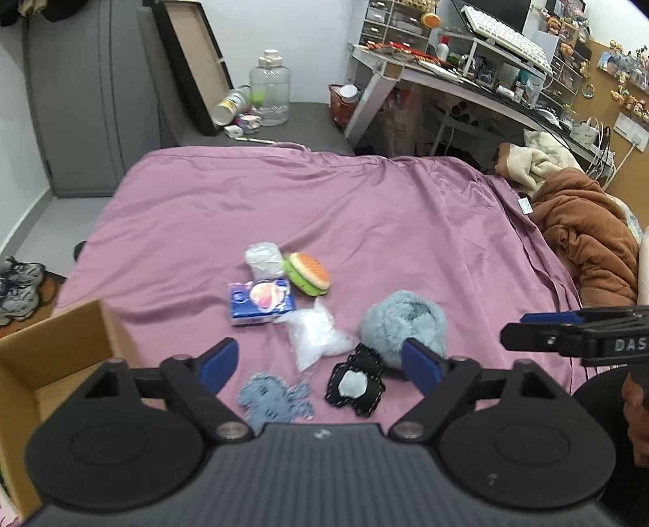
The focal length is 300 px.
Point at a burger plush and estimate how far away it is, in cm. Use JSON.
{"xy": [307, 274], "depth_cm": 35.3}
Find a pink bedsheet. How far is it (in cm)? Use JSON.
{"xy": [365, 211], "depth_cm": 49.6}
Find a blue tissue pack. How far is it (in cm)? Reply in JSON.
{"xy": [262, 302], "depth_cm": 33.3}
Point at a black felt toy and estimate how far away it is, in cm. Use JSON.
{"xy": [357, 383], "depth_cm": 27.9}
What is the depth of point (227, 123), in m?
0.739
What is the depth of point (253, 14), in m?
0.728
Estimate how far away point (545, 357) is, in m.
0.349
